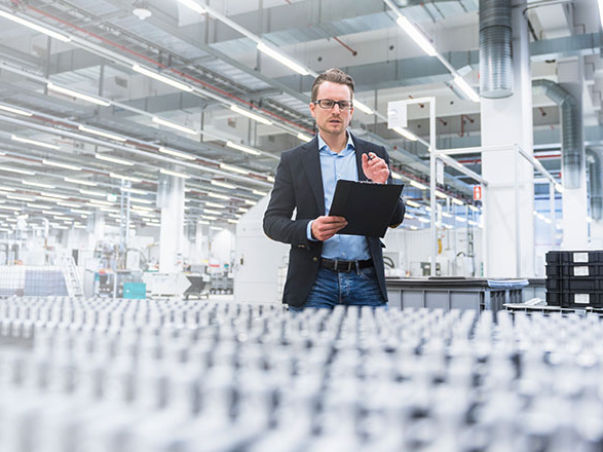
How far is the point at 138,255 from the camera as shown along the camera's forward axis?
15.9 m

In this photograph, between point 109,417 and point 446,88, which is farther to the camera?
point 446,88

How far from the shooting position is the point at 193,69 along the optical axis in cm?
1005

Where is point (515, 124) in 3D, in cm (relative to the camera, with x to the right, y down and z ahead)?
(280, -133, 738)

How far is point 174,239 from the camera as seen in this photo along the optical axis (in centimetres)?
1757

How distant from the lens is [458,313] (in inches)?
36.2

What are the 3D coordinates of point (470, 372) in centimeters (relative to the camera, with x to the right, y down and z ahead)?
(14, 12, 47)

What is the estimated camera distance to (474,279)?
177 inches

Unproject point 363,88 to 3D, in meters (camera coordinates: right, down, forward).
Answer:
(1.13, -2.51, 10.44)

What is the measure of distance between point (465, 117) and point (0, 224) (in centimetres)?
2604

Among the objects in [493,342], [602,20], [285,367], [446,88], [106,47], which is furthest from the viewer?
[446,88]

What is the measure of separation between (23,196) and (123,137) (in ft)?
34.2

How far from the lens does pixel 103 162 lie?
55.8 feet

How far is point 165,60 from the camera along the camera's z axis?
9884 mm

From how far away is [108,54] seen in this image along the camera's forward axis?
8660mm

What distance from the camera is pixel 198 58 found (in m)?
9.67

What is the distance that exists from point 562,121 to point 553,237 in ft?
14.9

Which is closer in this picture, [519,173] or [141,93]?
[519,173]

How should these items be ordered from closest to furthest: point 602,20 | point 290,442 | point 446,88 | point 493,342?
point 290,442 → point 493,342 → point 602,20 → point 446,88

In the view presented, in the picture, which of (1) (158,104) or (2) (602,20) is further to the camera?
(1) (158,104)

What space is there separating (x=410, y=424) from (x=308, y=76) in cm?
1090

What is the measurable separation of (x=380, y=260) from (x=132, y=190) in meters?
20.7

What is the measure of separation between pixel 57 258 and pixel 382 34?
9.26 meters
